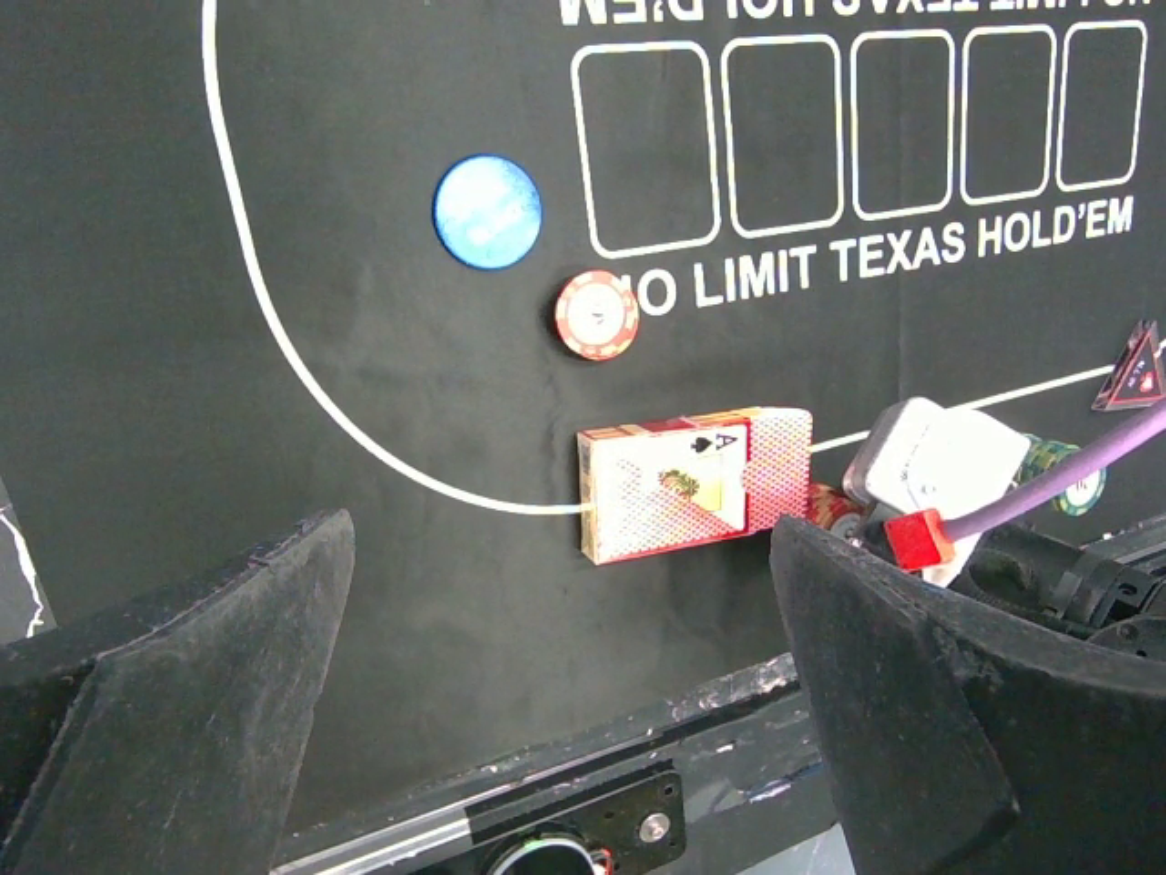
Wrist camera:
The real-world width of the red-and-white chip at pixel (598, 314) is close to 4.2 cm.
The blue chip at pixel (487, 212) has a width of 4.9 cm.
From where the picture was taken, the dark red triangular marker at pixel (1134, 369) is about 49.9 cm away.
